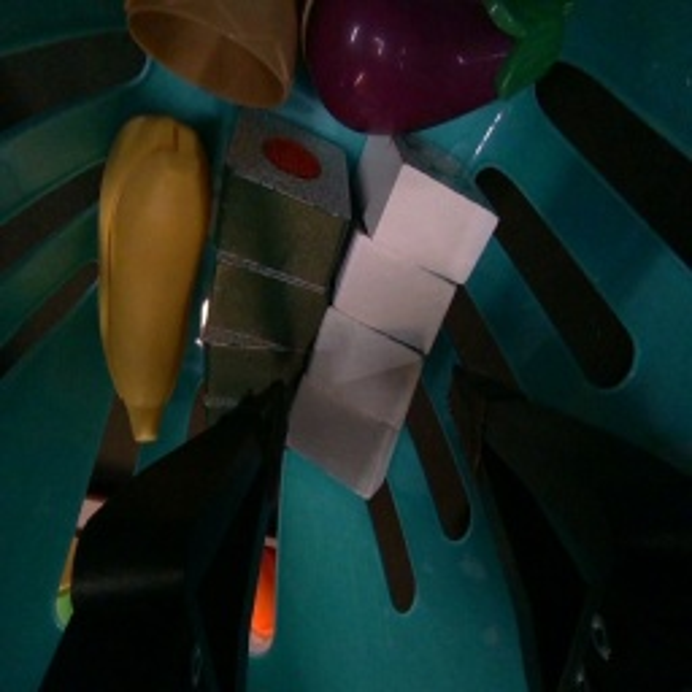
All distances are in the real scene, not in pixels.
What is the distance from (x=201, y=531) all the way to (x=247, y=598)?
3.6 cm

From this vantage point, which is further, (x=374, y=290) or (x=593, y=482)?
(x=374, y=290)

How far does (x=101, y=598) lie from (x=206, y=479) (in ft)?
0.076

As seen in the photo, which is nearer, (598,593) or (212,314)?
(598,593)

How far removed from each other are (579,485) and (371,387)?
79 millimetres

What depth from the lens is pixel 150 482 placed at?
0.085 m

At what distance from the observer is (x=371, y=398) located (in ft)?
0.491

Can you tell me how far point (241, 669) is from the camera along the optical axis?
3.91 inches

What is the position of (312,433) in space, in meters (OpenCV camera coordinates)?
(-0.013, 0.024, 0.153)

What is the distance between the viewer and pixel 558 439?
3.68 inches

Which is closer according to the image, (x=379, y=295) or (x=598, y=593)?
(x=598, y=593)

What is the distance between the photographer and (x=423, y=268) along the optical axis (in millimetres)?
134

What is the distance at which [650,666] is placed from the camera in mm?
63

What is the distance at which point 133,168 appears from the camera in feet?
0.388

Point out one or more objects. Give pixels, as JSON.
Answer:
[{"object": "green sushi roll", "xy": [271, 239]}, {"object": "teal basket", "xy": [582, 190]}, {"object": "yellow cob", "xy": [152, 244]}, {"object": "purple eggplant", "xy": [409, 55]}, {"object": "white carton", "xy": [393, 314]}]

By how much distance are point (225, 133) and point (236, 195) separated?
0.105 ft

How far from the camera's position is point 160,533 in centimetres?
7.2

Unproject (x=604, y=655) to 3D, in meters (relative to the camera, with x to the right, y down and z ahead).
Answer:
(0.045, 0.041, 0.074)
